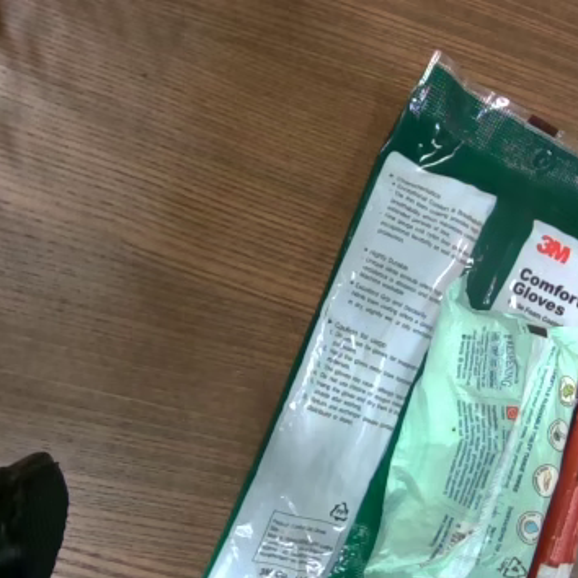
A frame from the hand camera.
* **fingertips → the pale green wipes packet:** 11.8 centimetres
